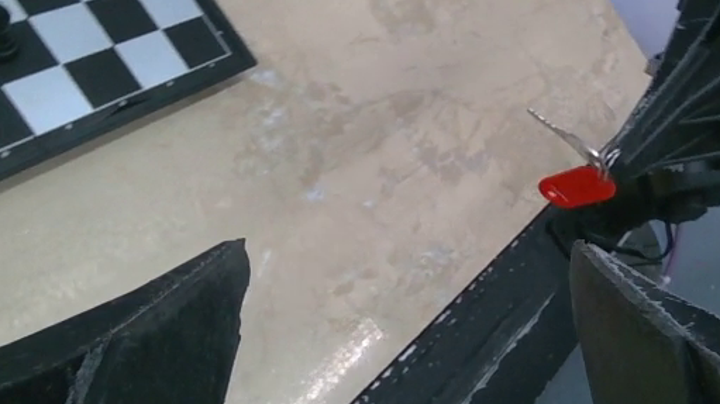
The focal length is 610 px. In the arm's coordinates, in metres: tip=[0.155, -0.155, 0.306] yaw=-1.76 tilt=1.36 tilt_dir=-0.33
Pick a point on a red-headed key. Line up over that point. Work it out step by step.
Red-headed key: pixel (576, 186)
Going straight down, the gripper lands at: (152, 377)
Error right in the picture ≈ 0.120 m
Error up in the picture ≈ 0.068 m
Picture right, in the arm's axes = (cos(yaw), sin(yaw)) = (cos(-1.76), sin(-1.76)) = (-0.188, -0.982)
Picture up, in the arm's axes = (-sin(yaw), cos(yaw)) = (0.982, -0.188)
Move = error right · picture right + error up · picture up = 0.120 · (-0.188, -0.982) + 0.068 · (0.982, -0.188) = (0.044, -0.131) m
New position = tip + move = (0.155, -0.155) + (0.044, -0.131) = (0.199, -0.286) m
Length of the move = √(0.044² + (-0.131)²) = 0.138 m
Lined up already (within 0.02 m)? 0.138 ≥ 0.02, so no
